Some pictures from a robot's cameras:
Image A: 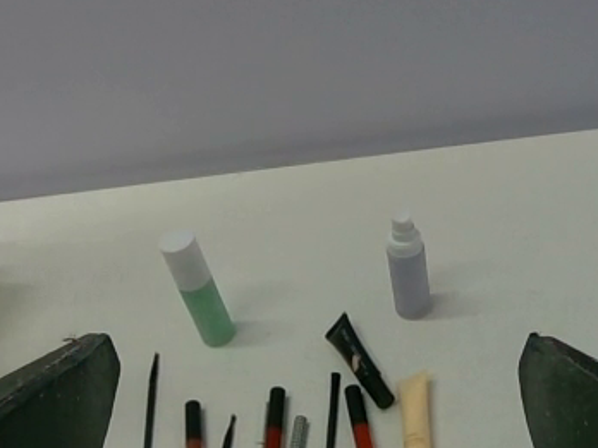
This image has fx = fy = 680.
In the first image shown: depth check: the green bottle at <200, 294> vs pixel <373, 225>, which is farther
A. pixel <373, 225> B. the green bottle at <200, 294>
A
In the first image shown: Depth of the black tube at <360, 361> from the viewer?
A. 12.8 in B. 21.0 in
B
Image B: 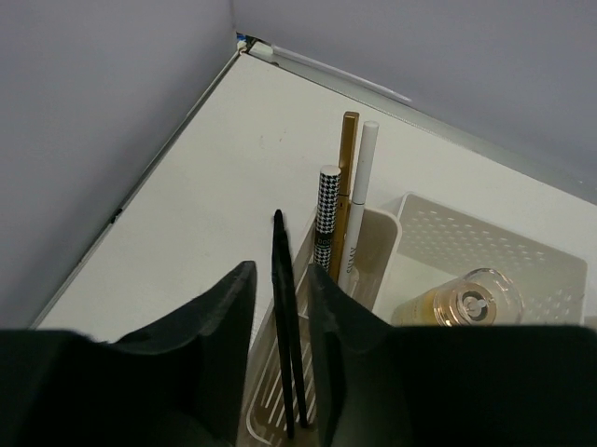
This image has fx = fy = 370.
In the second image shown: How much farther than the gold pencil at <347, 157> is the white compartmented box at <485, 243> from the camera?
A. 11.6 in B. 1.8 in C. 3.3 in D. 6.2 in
C
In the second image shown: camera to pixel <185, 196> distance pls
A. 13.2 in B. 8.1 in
A
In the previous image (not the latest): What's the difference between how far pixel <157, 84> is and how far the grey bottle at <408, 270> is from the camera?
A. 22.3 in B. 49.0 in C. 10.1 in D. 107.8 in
C
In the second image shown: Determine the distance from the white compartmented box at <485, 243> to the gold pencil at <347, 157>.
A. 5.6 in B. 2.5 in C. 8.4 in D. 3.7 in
A
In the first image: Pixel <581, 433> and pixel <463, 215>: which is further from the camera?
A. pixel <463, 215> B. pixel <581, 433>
A
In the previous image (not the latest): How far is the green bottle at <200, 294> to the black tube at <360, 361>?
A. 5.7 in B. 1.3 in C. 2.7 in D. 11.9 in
A
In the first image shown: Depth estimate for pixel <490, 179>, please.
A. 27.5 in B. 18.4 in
A
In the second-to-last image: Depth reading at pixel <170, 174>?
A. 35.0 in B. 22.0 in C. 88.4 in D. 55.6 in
A
